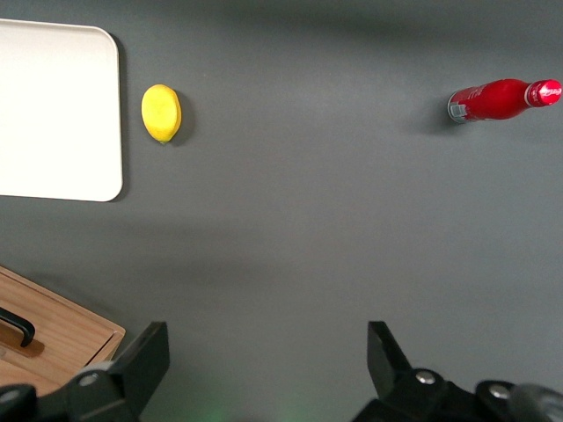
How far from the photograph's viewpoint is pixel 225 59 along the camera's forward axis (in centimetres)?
53.4

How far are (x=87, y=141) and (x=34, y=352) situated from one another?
0.328m

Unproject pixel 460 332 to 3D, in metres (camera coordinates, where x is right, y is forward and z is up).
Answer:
(0.335, 0.645, -0.234)

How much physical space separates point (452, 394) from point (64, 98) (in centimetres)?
64.4

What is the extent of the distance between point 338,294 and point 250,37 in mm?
461

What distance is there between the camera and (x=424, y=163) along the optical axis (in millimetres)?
575

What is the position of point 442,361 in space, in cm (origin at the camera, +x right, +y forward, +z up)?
(30.8, 65.8, -29.5)

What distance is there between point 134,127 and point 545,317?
826 mm

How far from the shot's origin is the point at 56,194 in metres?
0.570

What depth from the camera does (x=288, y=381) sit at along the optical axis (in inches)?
25.94

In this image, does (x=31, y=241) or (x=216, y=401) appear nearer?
(x=31, y=241)

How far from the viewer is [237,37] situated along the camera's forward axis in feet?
1.731

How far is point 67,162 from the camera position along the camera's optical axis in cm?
56.0

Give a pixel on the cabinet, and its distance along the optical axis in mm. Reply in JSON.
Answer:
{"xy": [53, 338], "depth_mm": 523}

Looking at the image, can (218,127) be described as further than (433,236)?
No

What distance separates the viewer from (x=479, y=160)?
1.892 ft

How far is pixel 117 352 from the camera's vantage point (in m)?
0.632

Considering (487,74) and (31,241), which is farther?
(31,241)
